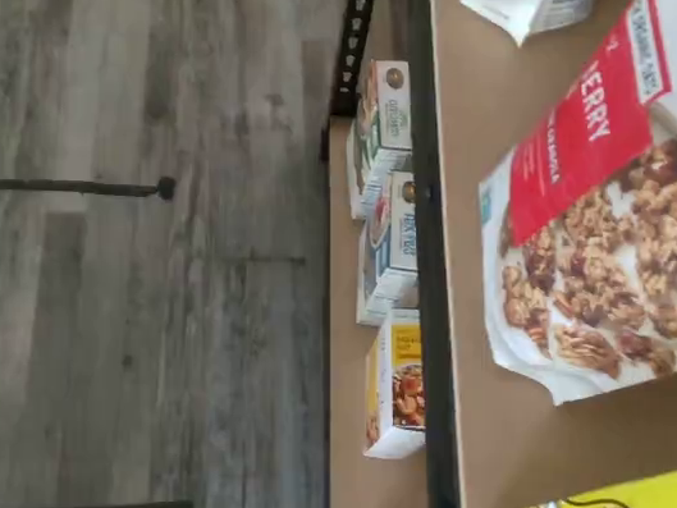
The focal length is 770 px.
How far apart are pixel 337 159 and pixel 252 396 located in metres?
0.364

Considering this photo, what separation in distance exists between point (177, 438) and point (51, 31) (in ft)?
2.284

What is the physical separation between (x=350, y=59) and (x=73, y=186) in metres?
0.456

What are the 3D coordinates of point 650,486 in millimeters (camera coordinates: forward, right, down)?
(202, 84, 62)

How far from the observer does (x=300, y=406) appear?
106.7 centimetres

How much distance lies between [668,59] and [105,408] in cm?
93.1

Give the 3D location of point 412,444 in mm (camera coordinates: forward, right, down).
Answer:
(870, 85, 218)

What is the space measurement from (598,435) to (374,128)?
648 millimetres

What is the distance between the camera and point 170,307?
1109 millimetres

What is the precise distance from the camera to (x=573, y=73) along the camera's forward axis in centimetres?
42.3

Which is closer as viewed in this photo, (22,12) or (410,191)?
(410,191)

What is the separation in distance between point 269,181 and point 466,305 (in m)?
0.870

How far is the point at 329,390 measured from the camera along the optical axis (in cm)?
104.4

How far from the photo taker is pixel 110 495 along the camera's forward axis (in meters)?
0.999

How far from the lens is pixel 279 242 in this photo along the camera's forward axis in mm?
1166

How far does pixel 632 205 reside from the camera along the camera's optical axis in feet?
0.847

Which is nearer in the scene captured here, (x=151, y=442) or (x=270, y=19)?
(x=151, y=442)

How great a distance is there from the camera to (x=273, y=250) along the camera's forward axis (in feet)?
3.803

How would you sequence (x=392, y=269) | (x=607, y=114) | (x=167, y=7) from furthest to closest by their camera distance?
(x=167, y=7) → (x=392, y=269) → (x=607, y=114)

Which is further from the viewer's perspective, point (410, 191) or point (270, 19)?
point (270, 19)

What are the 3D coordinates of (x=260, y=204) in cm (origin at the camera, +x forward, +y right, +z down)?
(118.9, -11.9, -7.6)

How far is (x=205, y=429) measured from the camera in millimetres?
1043

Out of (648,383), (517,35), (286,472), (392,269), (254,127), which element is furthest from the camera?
(254,127)
